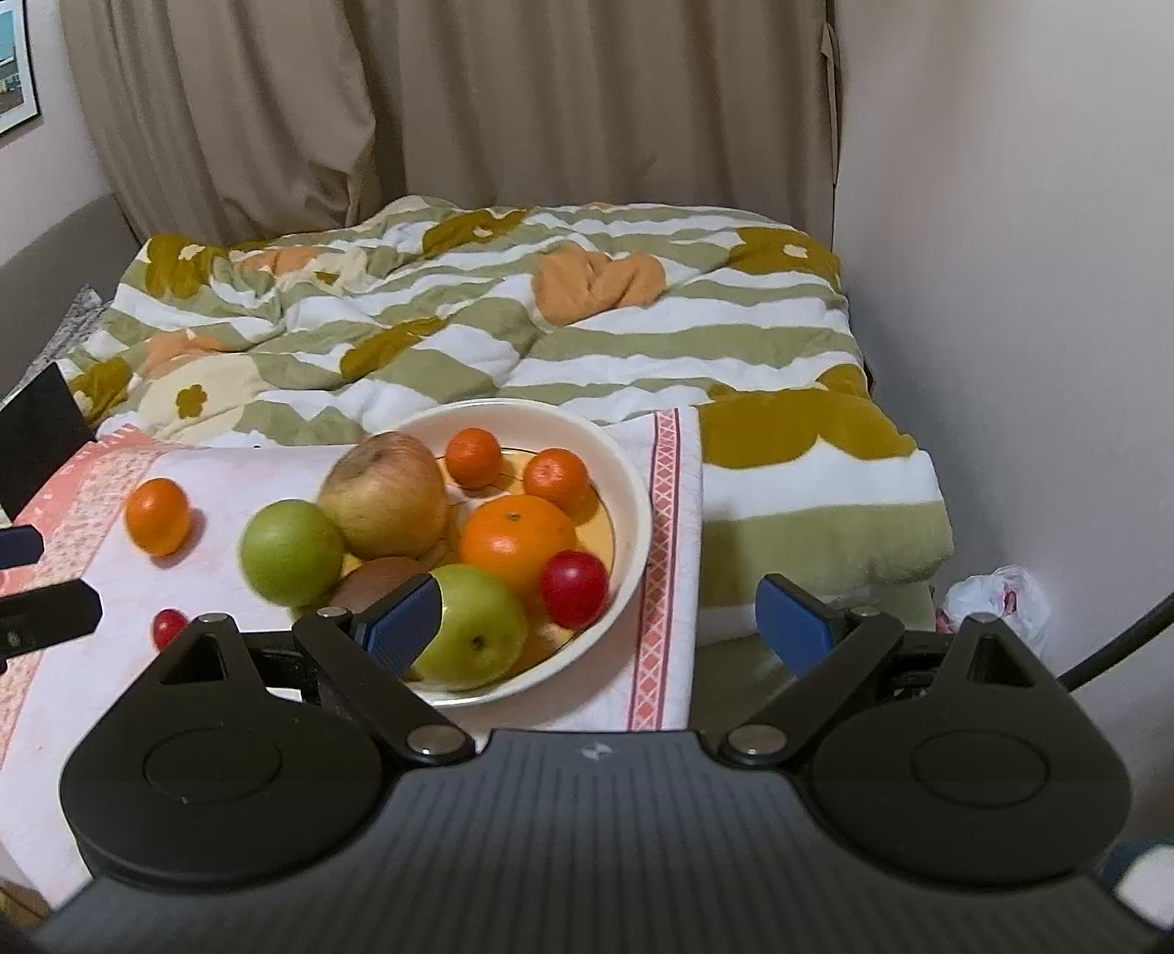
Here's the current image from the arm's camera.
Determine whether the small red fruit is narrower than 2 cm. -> No
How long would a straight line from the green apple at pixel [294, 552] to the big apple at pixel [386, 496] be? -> 5.5 cm
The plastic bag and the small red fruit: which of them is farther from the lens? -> The plastic bag
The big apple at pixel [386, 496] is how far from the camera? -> 25.5 cm
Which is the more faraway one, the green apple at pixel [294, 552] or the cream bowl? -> The cream bowl
